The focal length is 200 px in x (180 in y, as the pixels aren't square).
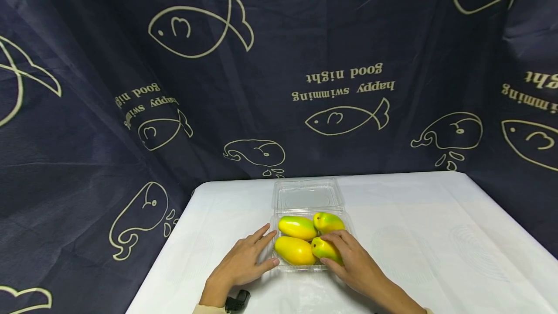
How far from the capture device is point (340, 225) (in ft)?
1.765

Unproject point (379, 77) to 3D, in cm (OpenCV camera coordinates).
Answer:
(24.4, -21.4, 49.3)

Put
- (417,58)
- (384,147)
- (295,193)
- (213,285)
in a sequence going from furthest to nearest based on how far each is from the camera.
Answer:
(295,193) → (384,147) → (417,58) → (213,285)

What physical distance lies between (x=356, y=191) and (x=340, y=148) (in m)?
0.183

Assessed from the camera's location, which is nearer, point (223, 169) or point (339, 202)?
point (339, 202)

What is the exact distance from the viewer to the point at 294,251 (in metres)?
0.498

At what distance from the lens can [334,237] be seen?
1.450 feet

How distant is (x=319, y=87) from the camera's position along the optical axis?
0.506m

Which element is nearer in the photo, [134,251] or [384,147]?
[134,251]

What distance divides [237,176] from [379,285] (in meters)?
0.604

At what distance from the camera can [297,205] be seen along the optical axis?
2.268 feet

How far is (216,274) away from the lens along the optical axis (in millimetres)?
433

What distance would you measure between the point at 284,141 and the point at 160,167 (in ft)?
1.349

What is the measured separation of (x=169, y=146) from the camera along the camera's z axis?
0.732 meters

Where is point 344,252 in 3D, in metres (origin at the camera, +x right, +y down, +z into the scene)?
(0.133, 0.213, 0.411)

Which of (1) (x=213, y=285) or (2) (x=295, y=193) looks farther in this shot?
(2) (x=295, y=193)

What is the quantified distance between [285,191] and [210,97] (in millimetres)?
427

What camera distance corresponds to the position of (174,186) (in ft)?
2.413

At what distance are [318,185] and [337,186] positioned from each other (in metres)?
0.064

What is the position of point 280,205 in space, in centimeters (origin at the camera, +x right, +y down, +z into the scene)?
(0.6, 18.3, 69.7)

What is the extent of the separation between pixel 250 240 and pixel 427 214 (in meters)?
0.519

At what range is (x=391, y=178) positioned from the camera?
2.428 feet

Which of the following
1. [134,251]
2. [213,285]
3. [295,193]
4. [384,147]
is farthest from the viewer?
[295,193]
